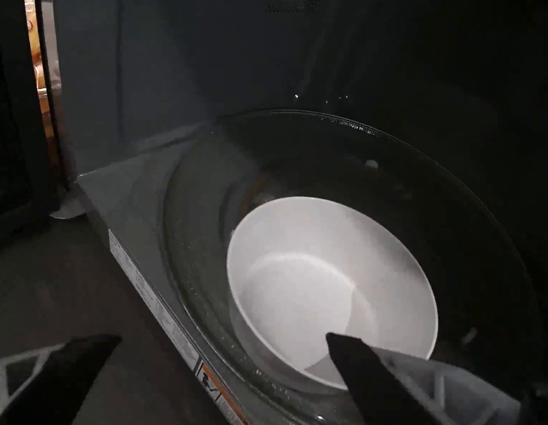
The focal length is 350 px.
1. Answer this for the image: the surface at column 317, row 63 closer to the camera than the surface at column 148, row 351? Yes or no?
no
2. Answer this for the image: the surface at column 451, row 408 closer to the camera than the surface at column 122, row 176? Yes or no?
yes
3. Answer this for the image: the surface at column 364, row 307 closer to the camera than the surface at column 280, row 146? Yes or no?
yes
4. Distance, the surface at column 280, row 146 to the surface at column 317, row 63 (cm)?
approx. 12.3 cm
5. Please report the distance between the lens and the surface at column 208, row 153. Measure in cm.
approx. 30.2 cm
